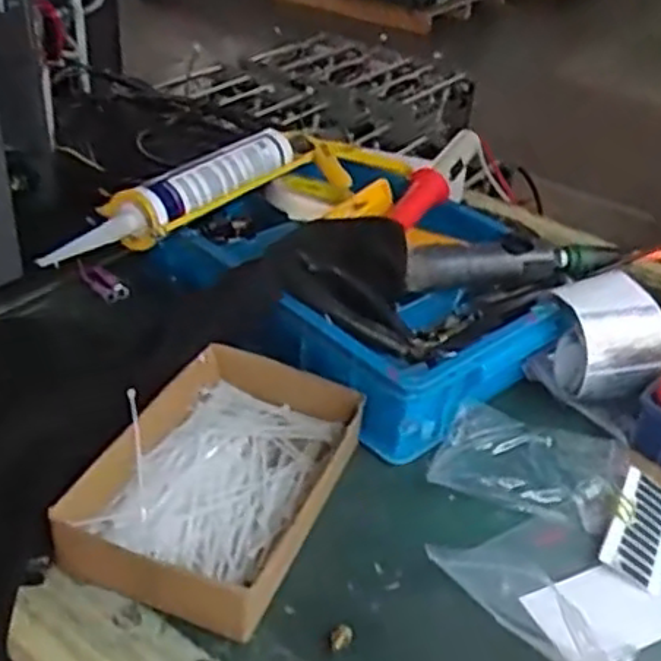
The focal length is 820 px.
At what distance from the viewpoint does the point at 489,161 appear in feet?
6.758

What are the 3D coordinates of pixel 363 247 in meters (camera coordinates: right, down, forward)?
(0.028, -0.070, 0.695)

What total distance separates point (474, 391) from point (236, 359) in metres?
0.195

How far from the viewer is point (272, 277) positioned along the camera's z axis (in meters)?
0.708

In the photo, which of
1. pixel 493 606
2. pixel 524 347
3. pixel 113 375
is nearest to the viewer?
pixel 493 606

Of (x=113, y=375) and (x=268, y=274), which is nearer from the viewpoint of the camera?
(x=113, y=375)

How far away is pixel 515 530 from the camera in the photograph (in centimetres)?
60.0

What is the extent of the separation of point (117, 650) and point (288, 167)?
20.31 inches

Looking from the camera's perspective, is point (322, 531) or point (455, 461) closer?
point (322, 531)

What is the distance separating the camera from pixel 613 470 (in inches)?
25.58

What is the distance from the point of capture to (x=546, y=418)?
2.324ft

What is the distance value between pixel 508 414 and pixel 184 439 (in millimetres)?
278

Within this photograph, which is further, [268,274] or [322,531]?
[268,274]

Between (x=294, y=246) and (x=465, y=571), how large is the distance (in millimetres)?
312

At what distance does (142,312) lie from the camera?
0.767 metres

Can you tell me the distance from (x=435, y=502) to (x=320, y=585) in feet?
0.377

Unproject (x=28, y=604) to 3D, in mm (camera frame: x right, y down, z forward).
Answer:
(-187, 170, 510)

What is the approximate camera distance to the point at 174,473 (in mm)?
585

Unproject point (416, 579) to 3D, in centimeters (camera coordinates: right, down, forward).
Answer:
(5.7, 16.7, 55.3)

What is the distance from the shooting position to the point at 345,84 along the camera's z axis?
260.1cm

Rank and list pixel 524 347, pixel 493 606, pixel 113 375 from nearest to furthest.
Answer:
pixel 493 606, pixel 113 375, pixel 524 347

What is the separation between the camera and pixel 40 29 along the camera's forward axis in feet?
3.126

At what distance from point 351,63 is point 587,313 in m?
2.256
